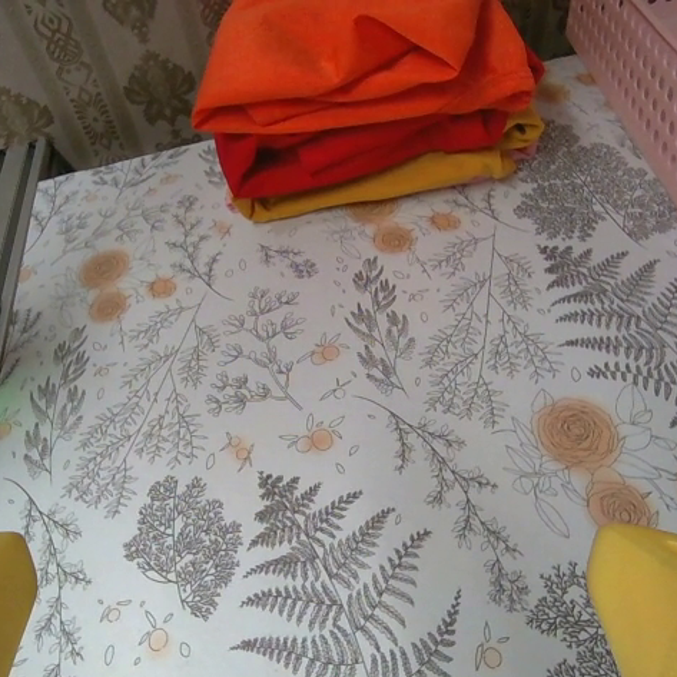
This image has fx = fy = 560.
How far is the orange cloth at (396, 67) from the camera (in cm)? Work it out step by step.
Actual span ≈ 19.7 cm
Edges: (208, 67), (528, 67)
Apparent span = 528 - 208 = 320 px
Distance = focal length × actual span / apparent span = 560 × 19.7 / 320 = 34.5 cm
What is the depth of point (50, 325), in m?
0.38
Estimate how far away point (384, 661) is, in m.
0.23
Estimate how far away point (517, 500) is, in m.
0.26
